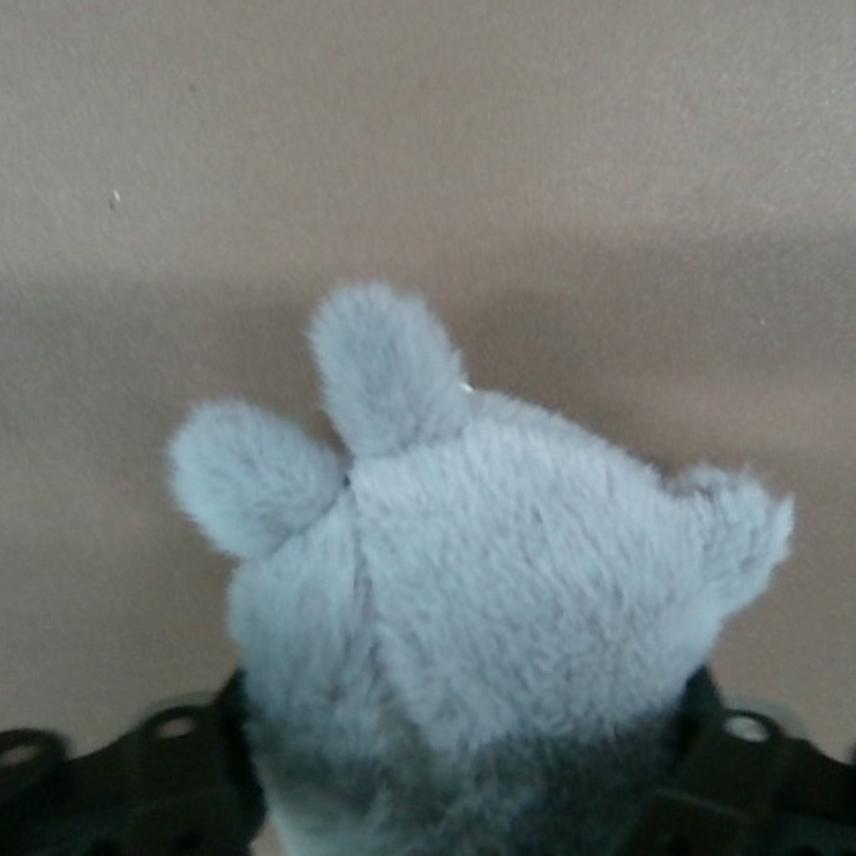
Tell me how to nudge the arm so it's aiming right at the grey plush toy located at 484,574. right by 0.4 cm; up by 3.7 cm
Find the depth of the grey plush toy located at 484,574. 11.7 cm
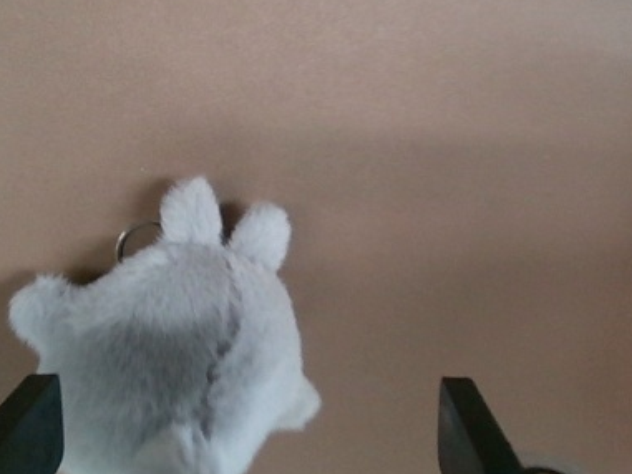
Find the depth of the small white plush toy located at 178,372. 19.7 cm
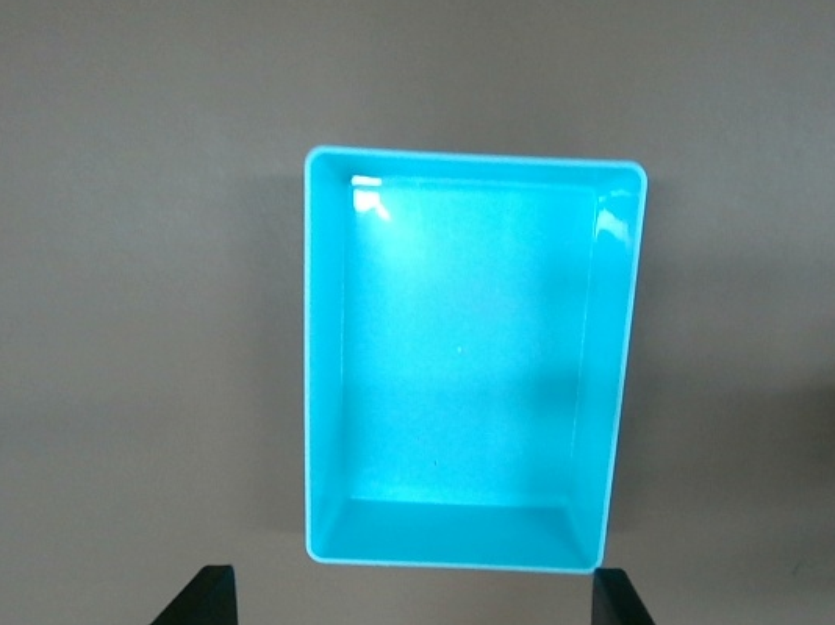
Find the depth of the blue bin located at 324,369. 50.0 cm
